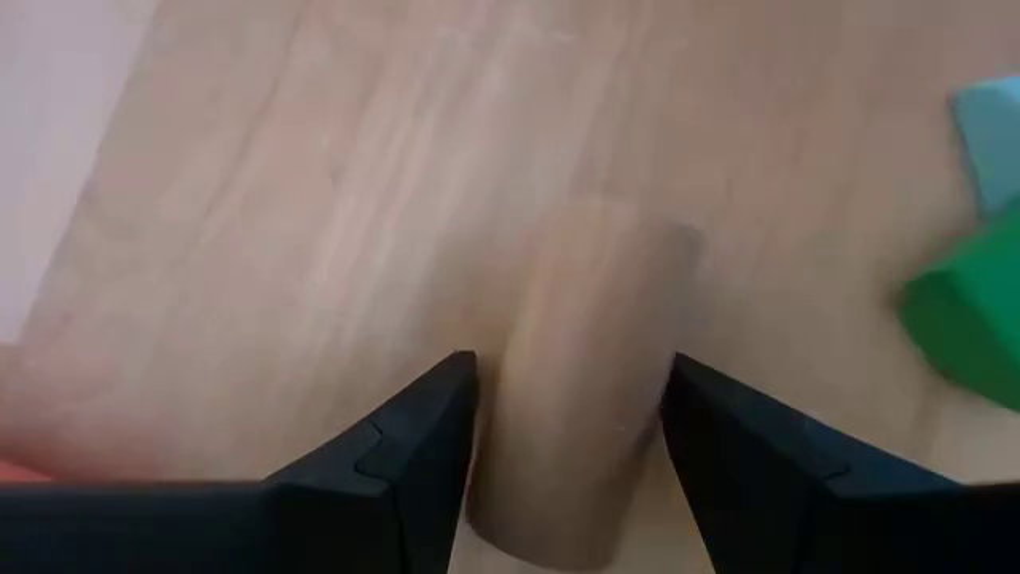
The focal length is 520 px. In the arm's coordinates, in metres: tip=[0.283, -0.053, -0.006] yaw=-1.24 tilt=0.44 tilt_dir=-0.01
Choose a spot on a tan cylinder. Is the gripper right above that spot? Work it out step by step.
Tan cylinder: pixel (590, 287)
Spot straight below the gripper: (562, 382)
Gap right in the image ≈ 0.001 m
Gap up in the image ≈ 0.018 m
Image right, in the arm's axes = (cos(yaw), sin(yaw)) = (cos(-1.24), sin(-1.24)) = (0.325, -0.946)
Image up, in the arm's axes = (-sin(yaw), cos(yaw)) = (0.946, 0.325)
Move = gap right × image right + gap up × image up = 0.001 × (0.325, -0.946) + 0.018 × (0.946, 0.325) = (0.017, 0.005) m
New position = tip + move = (0.283, -0.053) + (0.017, 0.005) = (0.300, -0.048) m
Distance to move = √(0.017² + 0.005²) = 0.018 m
Lined up (within 0.02 m)? 0.018 < 0.02, so yes
